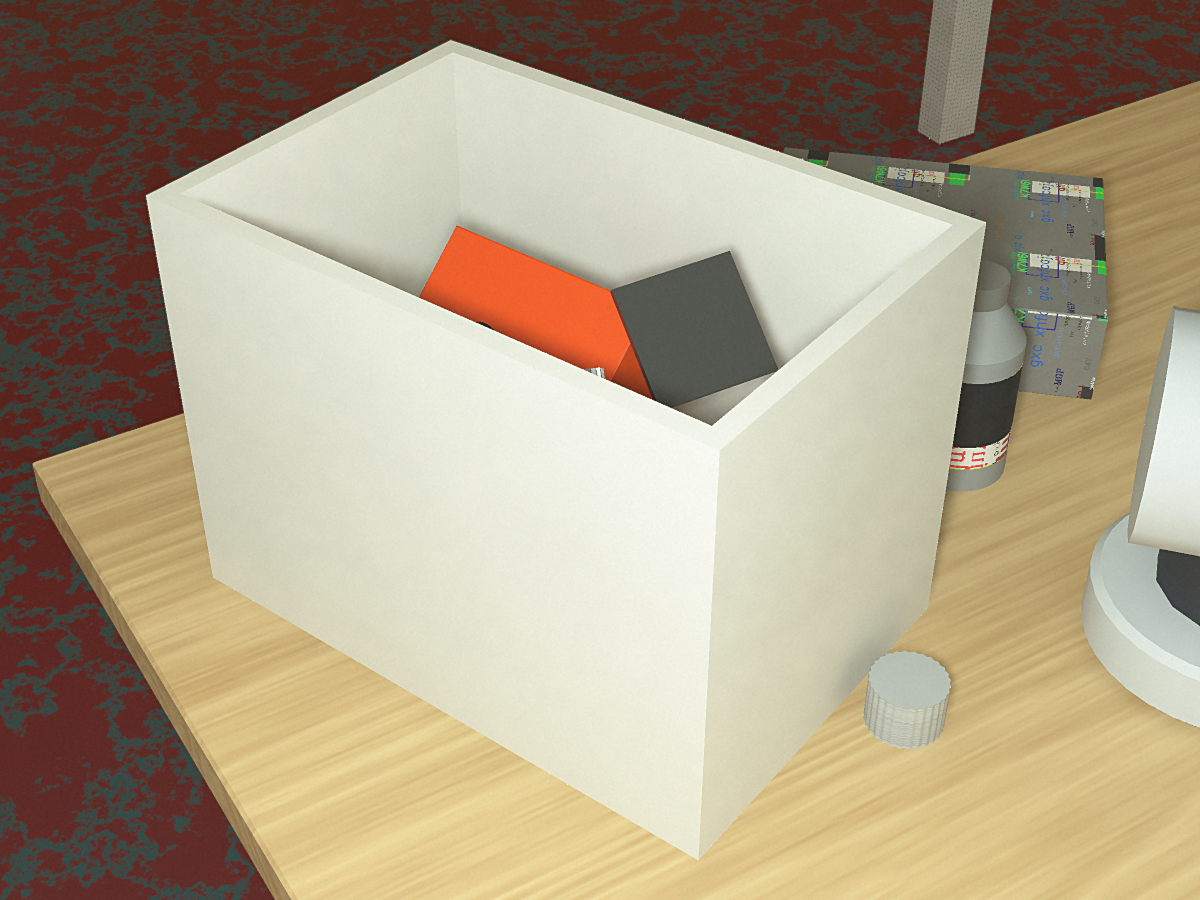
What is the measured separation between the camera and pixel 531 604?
2.432ft

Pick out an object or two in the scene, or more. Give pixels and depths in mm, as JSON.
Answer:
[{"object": "tile", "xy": [694, 330], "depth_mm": 764}]

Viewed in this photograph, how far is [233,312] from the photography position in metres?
0.772

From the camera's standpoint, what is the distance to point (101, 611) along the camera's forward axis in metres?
2.141

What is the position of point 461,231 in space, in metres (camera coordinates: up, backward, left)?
(0.100, -0.816, 0.064)

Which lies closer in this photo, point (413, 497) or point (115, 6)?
point (413, 497)

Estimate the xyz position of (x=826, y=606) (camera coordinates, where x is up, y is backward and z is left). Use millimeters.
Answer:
(-68, -768, -98)

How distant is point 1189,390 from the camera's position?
2.483 feet

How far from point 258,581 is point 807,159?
1.548 ft

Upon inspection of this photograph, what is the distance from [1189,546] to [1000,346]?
163mm

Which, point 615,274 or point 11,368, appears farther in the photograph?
point 11,368

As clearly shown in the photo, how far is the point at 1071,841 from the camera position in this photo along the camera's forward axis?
0.766 metres

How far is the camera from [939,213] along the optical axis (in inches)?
29.80

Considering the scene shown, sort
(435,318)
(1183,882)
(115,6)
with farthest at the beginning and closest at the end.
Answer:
(115,6) → (1183,882) → (435,318)

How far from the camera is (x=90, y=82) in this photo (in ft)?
10.782

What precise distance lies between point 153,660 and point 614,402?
325 mm

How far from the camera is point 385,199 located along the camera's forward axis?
0.885m

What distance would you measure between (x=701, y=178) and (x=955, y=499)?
0.246m
